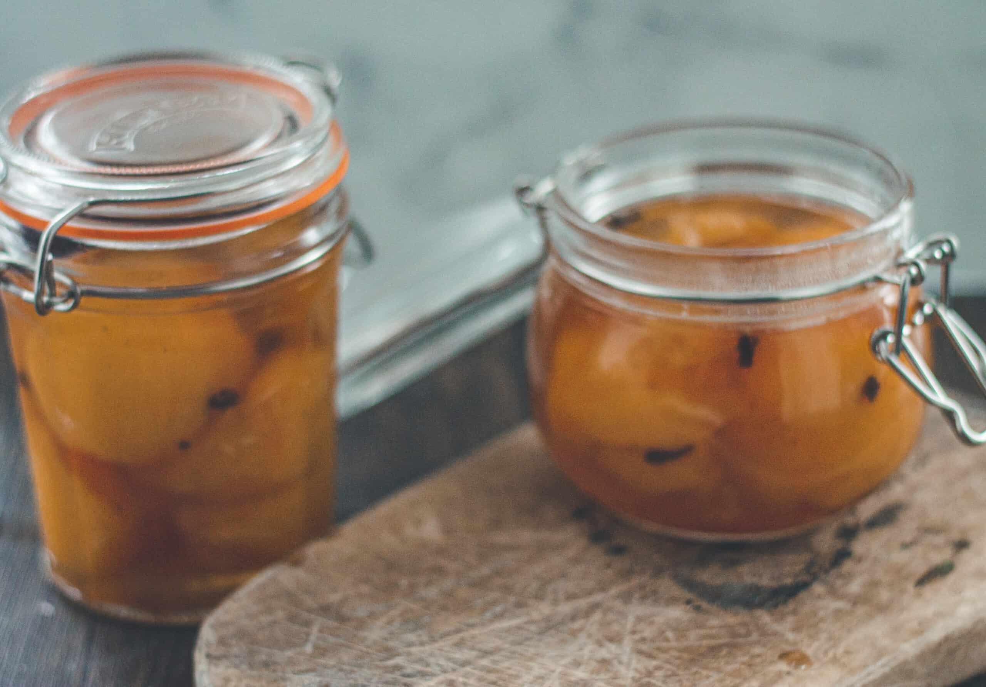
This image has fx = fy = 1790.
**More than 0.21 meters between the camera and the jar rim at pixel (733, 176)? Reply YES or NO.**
YES

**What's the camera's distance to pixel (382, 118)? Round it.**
62 centimeters

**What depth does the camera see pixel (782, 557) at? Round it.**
45 centimeters

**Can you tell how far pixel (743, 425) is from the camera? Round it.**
42 centimeters

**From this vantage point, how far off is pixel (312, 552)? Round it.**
46 centimeters

